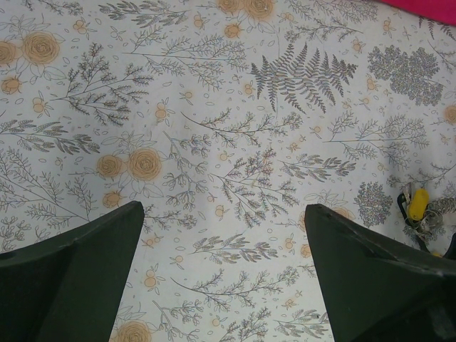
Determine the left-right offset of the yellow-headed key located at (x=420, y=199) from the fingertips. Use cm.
Right 27.3 centimeters.
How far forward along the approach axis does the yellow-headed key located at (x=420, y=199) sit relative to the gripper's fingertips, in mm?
138 millimeters.
